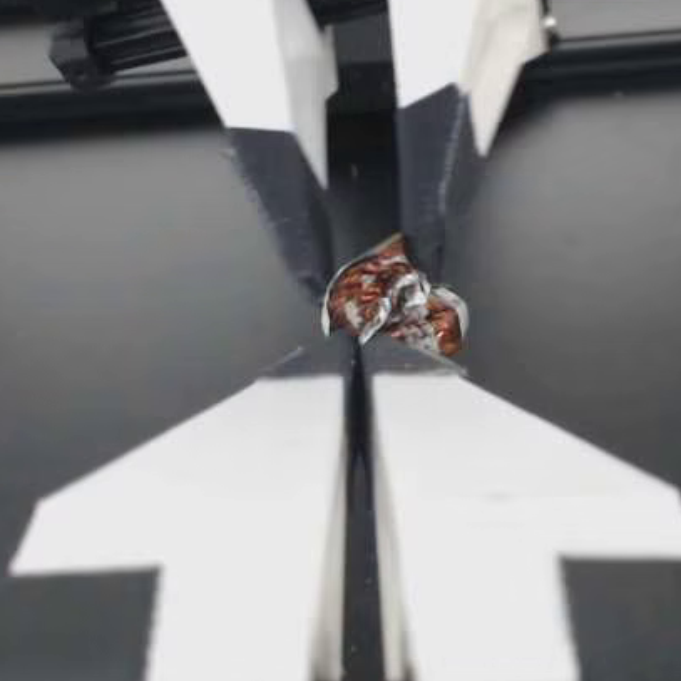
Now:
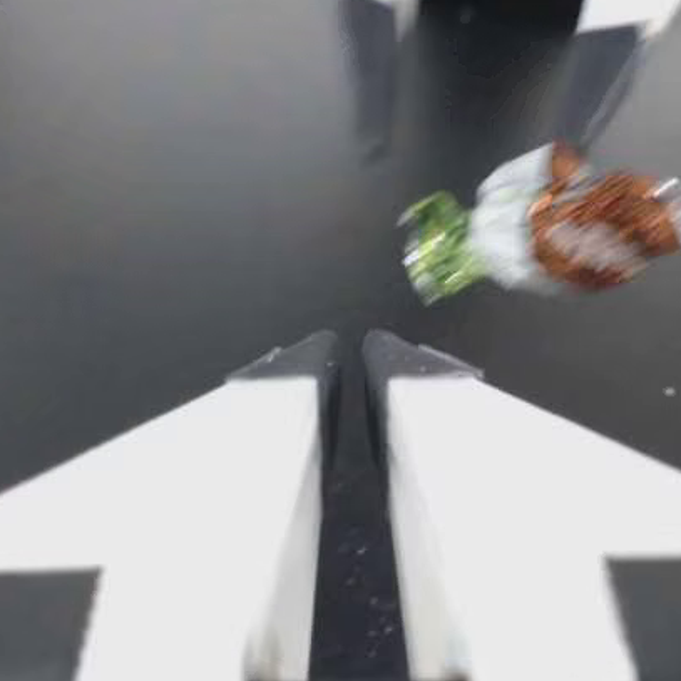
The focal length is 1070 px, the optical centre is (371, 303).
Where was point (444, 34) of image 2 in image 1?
[339, 191]
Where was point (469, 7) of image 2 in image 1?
[359, 162]
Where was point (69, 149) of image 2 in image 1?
[4, 373]
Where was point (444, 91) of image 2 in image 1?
[345, 243]
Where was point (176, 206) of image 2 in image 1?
[108, 404]
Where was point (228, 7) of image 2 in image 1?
[138, 211]
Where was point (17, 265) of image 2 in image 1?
out of view
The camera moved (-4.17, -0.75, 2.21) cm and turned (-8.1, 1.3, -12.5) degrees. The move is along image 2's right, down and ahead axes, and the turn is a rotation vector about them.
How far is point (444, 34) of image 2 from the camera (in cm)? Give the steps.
Same point in image 1: (339, 191)
Lens distortion: small
Corrected for the turn = (339, 191) rotated by (8.1, -1.3, 12.5) degrees = (356, 29)
Parallax in x = 356 − 444 = -88 px
Pixels from centre = 356 − 371 = -15 px
Depth = (focal length × move right − pixels from centre × move ahead) / parallax = (1070 × (-4.17) − (-15) × 2.21) / (-88) = (-4461.9 − (-33.15)) / (-88) = -4428.75 / (-88) = 50.3 cm
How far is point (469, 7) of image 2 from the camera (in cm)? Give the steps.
Same point in image 1: (359, 162)
Lens distortion: small
Corrected for the turn = (359, 162) rotated by (8.1, -1.3, 12.5) degrees = (383, 3)
Parallax in x = 383 − 469 = -86 px
Pixels from centre = 383 − 371 = 12 px
Depth = (focal length × move right − pixels from centre × move ahead) / parallax = (1070 × (-4.17) − 12 × 2.21) / (-86) = (-4461.9 − 26.52) / (-86) = -4488.42 / (-86) = 52.2 cm
